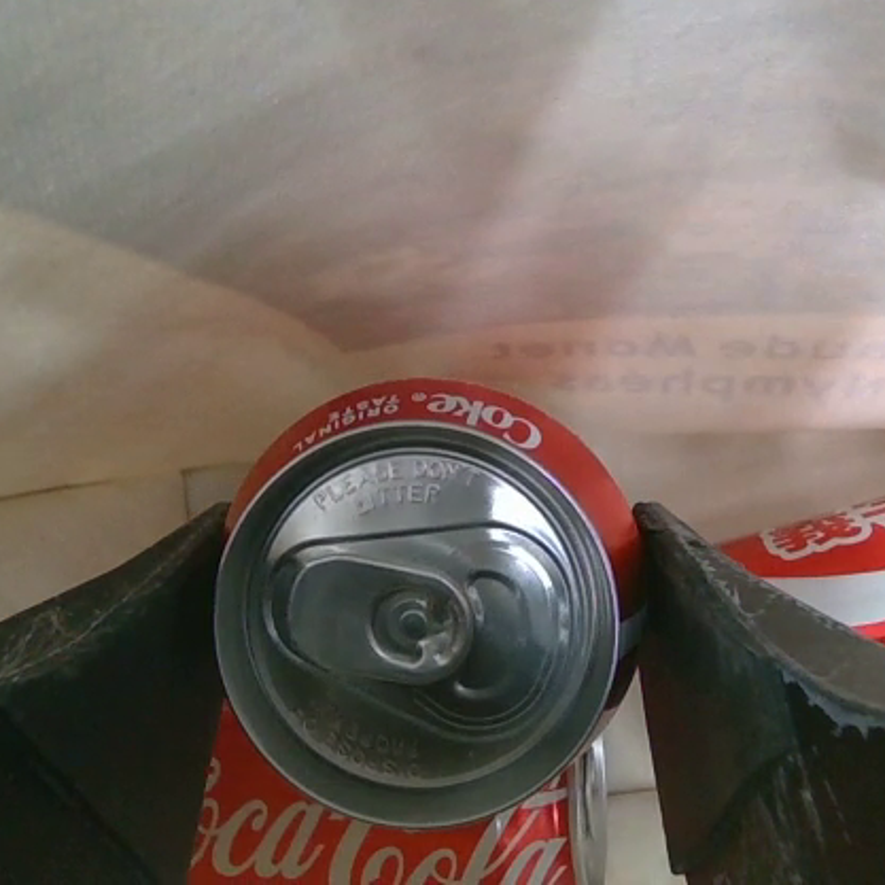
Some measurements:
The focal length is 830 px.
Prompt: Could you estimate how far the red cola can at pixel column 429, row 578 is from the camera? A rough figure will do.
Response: roughly 11 centimeters

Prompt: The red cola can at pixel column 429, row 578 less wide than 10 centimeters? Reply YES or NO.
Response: YES

